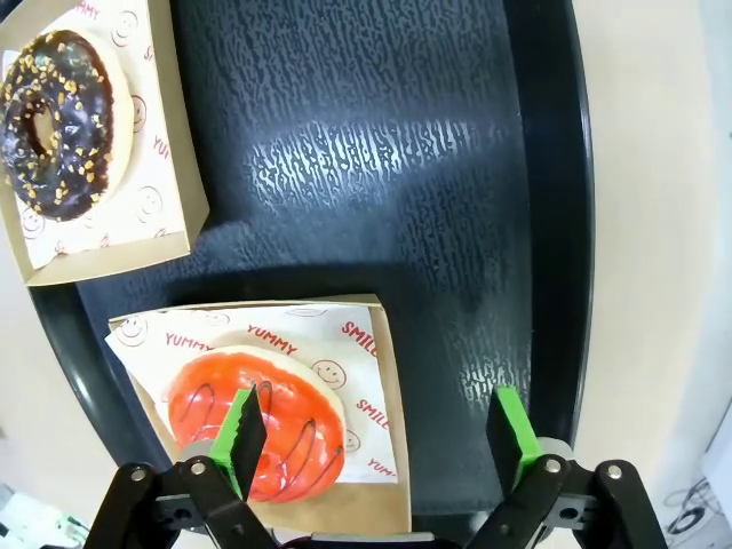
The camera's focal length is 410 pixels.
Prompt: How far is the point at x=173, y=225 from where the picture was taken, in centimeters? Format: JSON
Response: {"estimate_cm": 16.7}

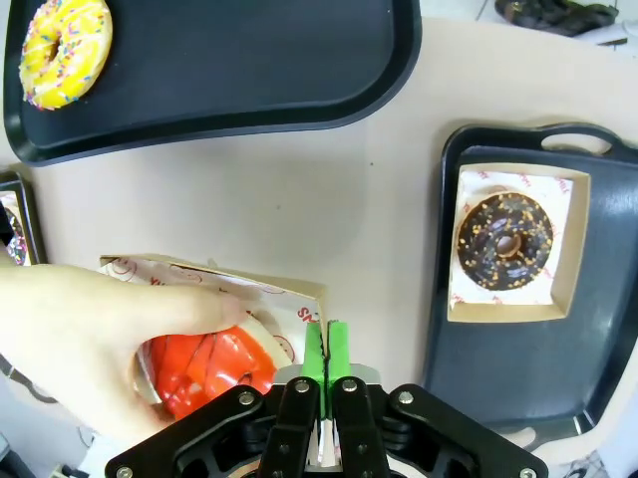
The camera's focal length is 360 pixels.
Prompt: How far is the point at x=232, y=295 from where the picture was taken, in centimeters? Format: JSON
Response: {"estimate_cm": 15.3}

